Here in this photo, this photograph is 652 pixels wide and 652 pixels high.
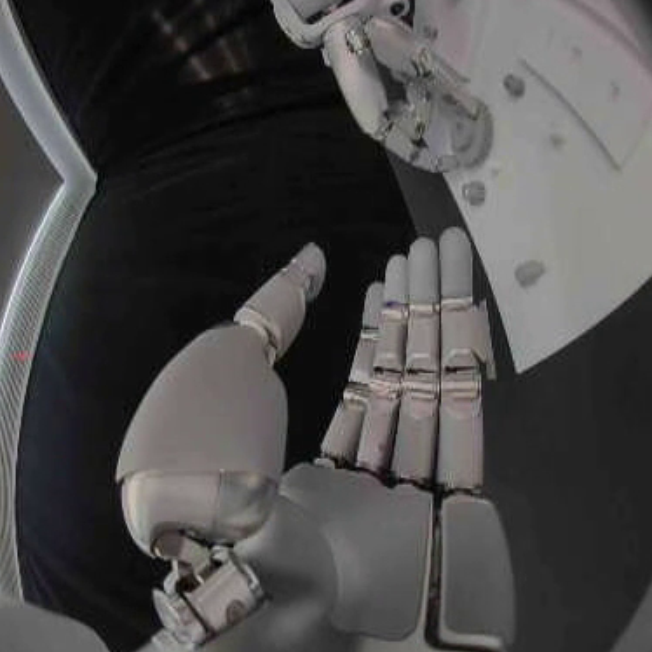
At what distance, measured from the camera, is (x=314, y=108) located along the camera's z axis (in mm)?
1231

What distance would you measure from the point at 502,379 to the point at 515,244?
11.5 cm

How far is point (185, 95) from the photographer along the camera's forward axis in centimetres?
103.3

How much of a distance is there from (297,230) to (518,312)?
0.75 meters

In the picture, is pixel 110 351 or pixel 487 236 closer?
pixel 487 236

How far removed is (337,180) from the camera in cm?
94.9

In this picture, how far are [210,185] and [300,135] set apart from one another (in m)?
0.51

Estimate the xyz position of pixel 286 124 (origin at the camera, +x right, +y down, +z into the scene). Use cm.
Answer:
(-20.4, -90.3, 115.0)

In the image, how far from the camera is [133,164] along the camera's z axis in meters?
1.11

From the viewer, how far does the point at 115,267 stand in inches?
31.00

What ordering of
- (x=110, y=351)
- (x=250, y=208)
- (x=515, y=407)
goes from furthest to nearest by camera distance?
1. (x=250, y=208)
2. (x=110, y=351)
3. (x=515, y=407)

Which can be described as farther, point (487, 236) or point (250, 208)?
point (250, 208)

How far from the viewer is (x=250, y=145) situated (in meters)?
1.07

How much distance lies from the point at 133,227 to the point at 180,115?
0.70 m

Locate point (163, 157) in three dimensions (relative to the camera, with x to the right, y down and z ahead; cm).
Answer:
(-96.5, -82.3, 109.7)

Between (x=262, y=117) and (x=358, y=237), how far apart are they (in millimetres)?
965

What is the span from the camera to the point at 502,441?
224 millimetres

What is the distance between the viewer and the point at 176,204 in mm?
919

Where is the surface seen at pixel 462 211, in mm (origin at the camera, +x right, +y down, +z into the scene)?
(169, -111, 256)

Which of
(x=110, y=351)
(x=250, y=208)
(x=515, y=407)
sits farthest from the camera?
(x=250, y=208)

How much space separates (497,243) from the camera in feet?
0.68

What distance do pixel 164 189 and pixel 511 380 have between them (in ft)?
4.62

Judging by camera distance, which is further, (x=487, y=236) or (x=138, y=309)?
(x=138, y=309)
